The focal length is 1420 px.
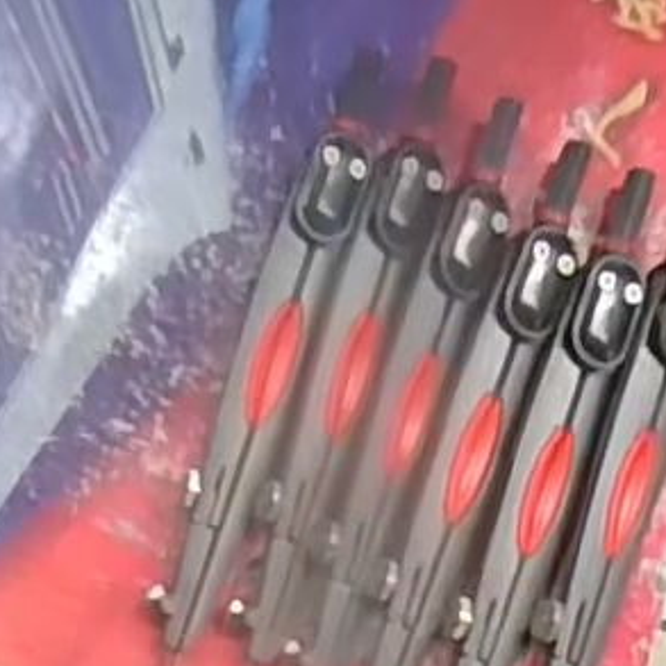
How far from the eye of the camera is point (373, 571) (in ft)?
0.885

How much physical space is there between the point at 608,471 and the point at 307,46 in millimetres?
109

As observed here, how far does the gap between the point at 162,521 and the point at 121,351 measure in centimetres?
3.6

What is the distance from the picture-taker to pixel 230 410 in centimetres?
27.6

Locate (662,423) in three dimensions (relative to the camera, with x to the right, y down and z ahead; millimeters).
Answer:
(64, 18, 282)

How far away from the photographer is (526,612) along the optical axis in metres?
0.269

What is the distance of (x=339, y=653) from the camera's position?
266 millimetres

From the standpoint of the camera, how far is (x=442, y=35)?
1.012ft

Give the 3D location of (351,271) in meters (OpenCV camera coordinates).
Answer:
(0.003, -0.012, 0.285)

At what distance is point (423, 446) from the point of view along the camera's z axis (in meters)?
0.277

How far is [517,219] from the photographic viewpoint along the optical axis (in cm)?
28.9

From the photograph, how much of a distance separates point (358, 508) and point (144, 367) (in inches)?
2.04

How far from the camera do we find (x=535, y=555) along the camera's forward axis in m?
0.272

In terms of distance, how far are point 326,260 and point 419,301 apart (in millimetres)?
20

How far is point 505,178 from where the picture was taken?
293mm

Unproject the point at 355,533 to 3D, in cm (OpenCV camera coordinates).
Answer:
(0.4, 3.8, 27.1)
